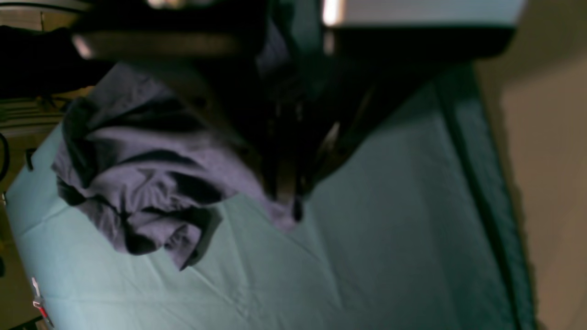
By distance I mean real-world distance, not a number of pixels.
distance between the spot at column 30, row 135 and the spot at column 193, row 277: 86.1 centimeters
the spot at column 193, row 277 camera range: 40.8 centimeters
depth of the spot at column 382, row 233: 24.3 centimeters
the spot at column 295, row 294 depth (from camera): 31.1 centimeters
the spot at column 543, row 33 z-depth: 16.4 centimeters
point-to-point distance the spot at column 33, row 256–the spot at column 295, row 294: 111.2 centimeters
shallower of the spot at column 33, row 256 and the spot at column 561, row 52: the spot at column 561, row 52
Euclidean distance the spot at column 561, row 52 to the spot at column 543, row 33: 1.8 centimeters
